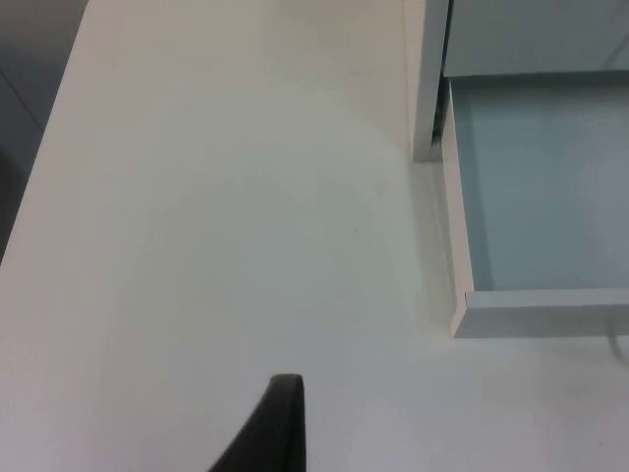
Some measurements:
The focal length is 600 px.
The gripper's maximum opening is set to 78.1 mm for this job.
Question: In this image, is pixel (455, 392) over 20 cm away from the camera? Write 1 for yes and 0 for no.
Answer: 1

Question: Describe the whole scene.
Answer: The view looks down on a pale, mostly bare surface. On the right, an empty light-coloured drawer is pulled out from a white unit. A dark, pointed shape, probably part of the gripper, comes in from the bottom edge, and the upper left corner is dark grey.

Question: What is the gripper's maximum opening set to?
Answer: The gripper's maximum opening is set to 78.1 mm.

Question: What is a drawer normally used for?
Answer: A drawer is normally used for storing things out of the way.

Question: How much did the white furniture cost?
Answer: Can't tell from the photo.

